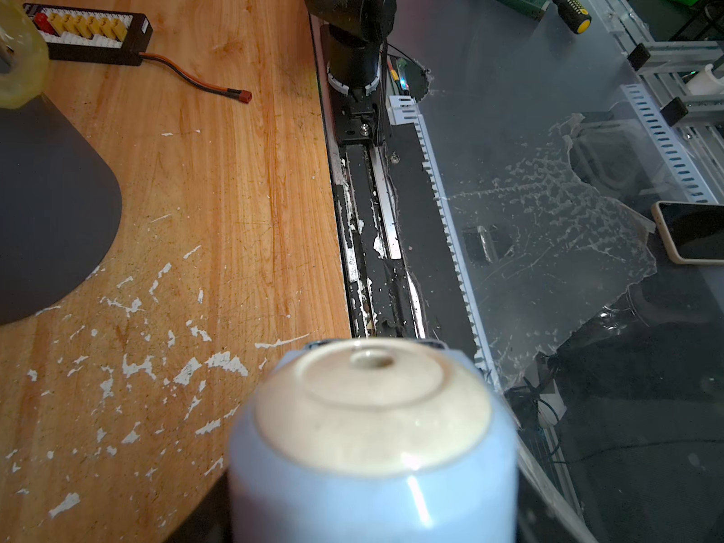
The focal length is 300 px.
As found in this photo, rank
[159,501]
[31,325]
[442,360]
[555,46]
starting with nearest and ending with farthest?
[442,360]
[159,501]
[31,325]
[555,46]

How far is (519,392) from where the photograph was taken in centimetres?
28.6

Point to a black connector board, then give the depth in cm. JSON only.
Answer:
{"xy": [89, 33], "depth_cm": 38.0}

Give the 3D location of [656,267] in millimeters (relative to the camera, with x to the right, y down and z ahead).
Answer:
(346, -5, 343)

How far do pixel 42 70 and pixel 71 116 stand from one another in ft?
0.700

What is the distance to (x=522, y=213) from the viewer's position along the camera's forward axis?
0.354 m

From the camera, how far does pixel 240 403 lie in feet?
0.885

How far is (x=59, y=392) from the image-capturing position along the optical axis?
10.40 inches

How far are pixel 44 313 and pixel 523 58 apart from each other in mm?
653

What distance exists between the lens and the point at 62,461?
0.818 ft

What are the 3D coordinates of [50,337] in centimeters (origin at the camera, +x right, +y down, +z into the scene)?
(-27.1, 5.4, 27.8)

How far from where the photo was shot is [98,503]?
0.242 m

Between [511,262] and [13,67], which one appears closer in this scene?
[13,67]

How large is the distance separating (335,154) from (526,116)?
0.272 meters

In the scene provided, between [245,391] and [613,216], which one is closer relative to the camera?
[245,391]

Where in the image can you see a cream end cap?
[371,399]

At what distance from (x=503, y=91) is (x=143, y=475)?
56.6 cm

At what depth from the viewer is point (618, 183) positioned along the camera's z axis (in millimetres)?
381

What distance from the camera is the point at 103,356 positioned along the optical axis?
0.275 meters
